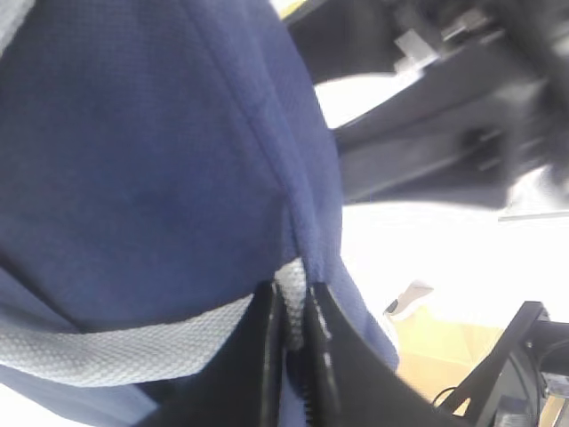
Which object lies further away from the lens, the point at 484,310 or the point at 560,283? point at 484,310
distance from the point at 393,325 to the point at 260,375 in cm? 162
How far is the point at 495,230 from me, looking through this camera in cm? 121
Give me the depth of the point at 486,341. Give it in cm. 197
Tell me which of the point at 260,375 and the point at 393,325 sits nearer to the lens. point at 260,375
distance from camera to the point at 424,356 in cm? 171
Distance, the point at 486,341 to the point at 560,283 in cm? 82
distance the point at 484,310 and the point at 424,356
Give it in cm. 32
